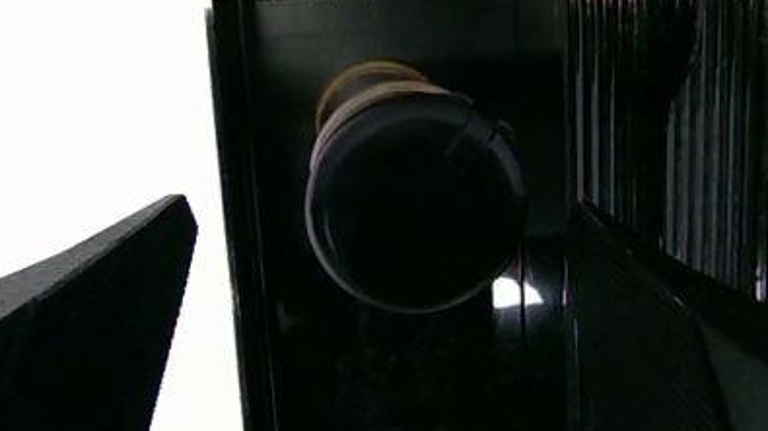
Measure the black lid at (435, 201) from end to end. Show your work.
True size ≈ 3.6 cm
Endpoints: (306, 201), (523, 201)
Size in pixels = 523 - 306 = 217 px
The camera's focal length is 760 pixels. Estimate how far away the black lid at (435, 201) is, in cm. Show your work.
Distance = focal length * true size / size in pixels = 760 * 3.6 / 217 = 12.6 cm
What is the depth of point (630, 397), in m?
0.107
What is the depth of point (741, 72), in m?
0.235
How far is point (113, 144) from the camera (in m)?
0.228
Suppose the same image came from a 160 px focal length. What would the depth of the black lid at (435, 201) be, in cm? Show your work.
Distance = focal length * true size / size in pixels = 160 * 3.6 / 217 = 2.7 cm
